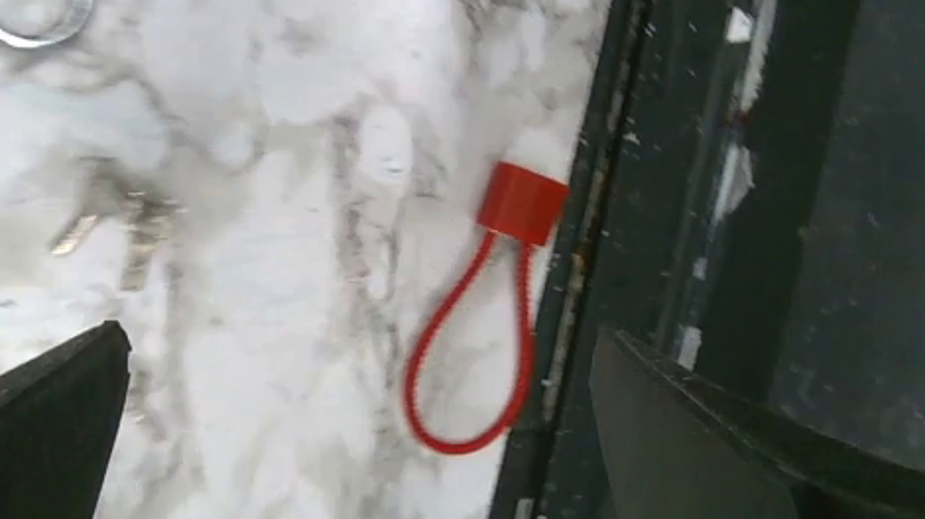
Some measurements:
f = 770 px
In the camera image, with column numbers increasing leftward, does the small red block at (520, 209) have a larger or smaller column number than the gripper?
smaller
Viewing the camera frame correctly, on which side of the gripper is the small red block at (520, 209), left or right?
right
